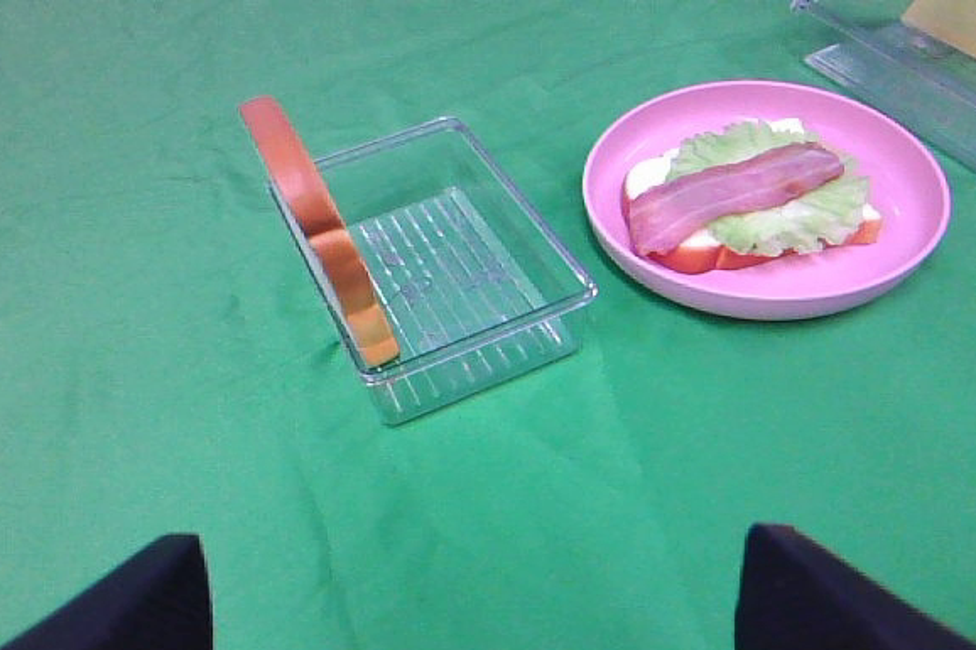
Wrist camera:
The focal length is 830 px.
Prompt: how far is the hand from the plate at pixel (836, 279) at the finger tips
Response: roughly 429 millimetres

Prompt: Would you say the lettuce is less than 200 millimetres from the gripper's fingertips?
Response: no

Prompt: How far do I need to slide sideways to line up with the sandwich?
Response: right by 169 millimetres

Prompt: Distance the end effector must still advance to come level with the sandwich?
Response: roughly 384 millimetres

